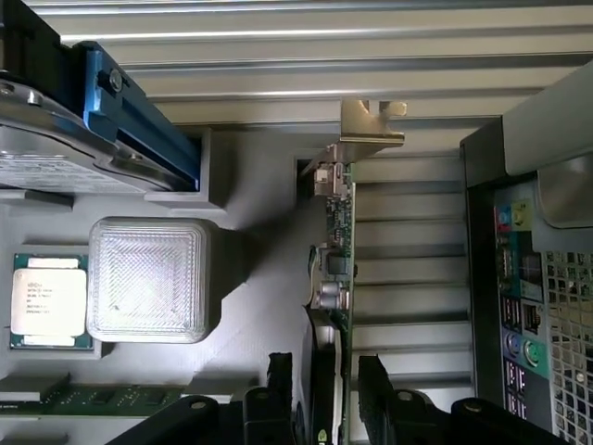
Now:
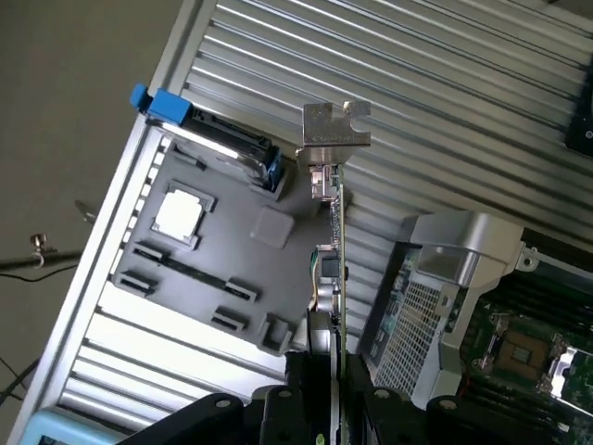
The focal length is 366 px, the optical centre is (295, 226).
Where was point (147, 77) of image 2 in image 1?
hidden
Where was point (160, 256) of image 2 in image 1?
[39, 395]
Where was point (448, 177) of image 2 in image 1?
[503, 42]
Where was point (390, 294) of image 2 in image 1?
[498, 290]
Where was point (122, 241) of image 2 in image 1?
out of view
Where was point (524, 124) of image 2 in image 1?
out of view
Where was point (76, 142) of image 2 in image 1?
hidden
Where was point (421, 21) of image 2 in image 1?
out of view
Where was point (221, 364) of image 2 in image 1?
out of view
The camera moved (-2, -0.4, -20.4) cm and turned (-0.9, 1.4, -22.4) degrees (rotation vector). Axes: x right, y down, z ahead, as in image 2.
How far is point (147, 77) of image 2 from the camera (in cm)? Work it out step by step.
Match in image 1: hidden, so can't triangulate
Depth ≈ 125.8 cm
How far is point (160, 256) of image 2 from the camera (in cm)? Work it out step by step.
Match in image 1: (39, 395)
Lens distortion: small
Corrected for the turn = (39, 395) rotated by (0.9, -1.4, 22.4) degrees = (-18, 278)
Parallax in x = -18 − 160 = -178 px
Pixels from centre = -18 − 295 = -313 px
Depth = (focal length × move right − pixels from centre × move ahead) / parallax = (366 × (-2) − (-313) × (-20.4)) / (-178) = (-732 − 6385.2) / (-178) = -7117.2 / (-178) = 40.0 cm
